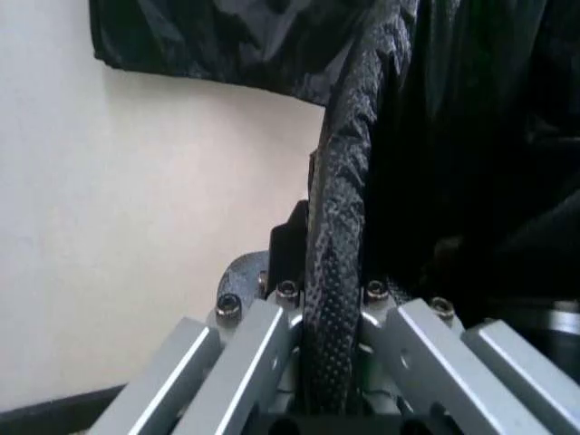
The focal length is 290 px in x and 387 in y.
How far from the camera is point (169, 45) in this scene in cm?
29.9

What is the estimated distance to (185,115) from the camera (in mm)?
345

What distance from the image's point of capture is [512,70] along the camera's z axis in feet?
0.453

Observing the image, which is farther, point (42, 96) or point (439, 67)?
point (42, 96)

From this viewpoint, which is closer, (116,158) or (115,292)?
(116,158)

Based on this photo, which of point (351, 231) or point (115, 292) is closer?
point (351, 231)

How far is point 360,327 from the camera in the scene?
0.093 m

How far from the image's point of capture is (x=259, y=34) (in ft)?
1.022

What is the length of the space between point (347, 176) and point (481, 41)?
0.308 ft

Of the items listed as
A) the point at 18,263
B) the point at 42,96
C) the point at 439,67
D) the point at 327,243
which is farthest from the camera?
the point at 18,263

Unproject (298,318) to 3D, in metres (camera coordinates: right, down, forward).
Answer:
(0.003, 0.023, 0.093)

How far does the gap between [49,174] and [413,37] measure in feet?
1.213

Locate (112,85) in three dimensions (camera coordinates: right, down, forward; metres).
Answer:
(-0.187, -0.107, 0.310)

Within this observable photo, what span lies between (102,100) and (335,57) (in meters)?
0.252

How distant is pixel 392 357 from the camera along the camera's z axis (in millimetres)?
83

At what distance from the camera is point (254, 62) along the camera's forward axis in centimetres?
32.2

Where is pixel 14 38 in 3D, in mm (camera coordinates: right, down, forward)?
(-255, -127, 271)

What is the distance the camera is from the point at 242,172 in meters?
0.394

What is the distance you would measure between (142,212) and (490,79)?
1.186 feet

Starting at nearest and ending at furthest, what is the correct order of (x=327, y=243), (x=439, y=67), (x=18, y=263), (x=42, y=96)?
(x=327, y=243) < (x=439, y=67) < (x=42, y=96) < (x=18, y=263)

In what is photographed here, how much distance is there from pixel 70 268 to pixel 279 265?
0.362 meters

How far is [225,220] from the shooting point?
1.342 feet

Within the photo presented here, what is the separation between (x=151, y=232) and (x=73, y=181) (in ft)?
0.308
